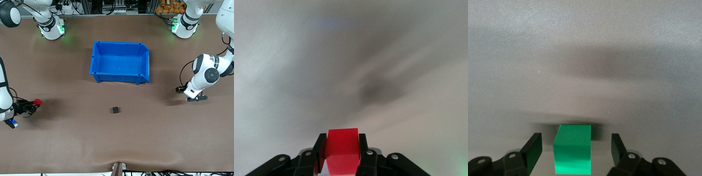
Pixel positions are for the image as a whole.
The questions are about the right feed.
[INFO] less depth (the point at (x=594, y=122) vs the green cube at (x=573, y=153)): The green cube at (x=573, y=153).
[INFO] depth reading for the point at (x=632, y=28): 136mm.
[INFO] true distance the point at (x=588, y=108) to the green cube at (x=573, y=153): 48mm.
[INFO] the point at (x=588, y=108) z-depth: 160mm.
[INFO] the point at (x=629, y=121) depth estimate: 163mm.
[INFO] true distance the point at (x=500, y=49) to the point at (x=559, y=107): 82mm.
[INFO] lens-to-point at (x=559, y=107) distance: 161mm.
